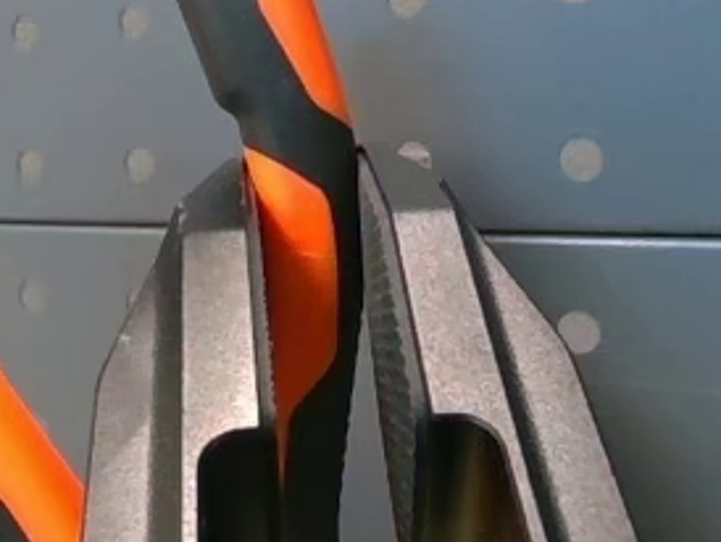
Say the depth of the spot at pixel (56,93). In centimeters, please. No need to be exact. 21 centimeters or so.
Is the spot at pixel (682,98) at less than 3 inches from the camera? no
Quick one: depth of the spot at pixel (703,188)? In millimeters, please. It's about 167 millimeters away.
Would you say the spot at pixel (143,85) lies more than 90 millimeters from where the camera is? yes
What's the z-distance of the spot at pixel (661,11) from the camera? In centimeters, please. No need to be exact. Maybe 17 centimeters.
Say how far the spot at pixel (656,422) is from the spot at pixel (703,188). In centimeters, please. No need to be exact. The distance is about 4 centimeters.
